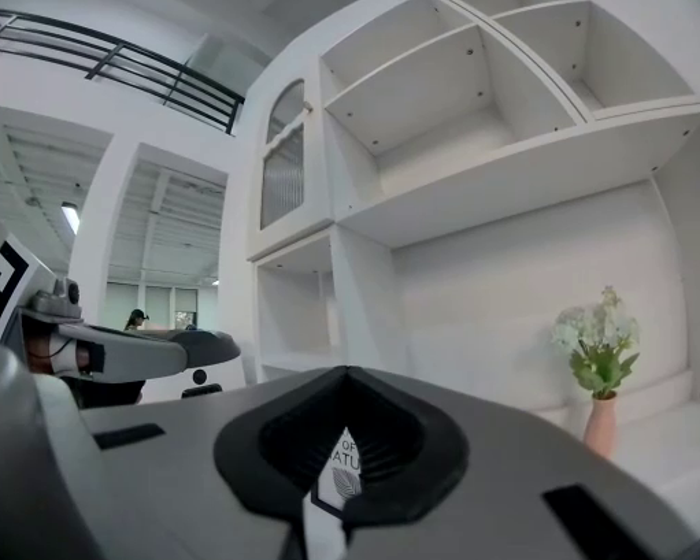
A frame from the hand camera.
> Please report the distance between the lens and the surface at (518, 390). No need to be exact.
About 35 centimetres from the camera.
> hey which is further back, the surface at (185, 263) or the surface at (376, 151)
The surface at (185, 263), I'd say.
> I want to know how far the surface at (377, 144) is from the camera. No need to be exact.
Roughly 55 centimetres.
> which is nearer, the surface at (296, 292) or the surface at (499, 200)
The closer one is the surface at (499, 200).
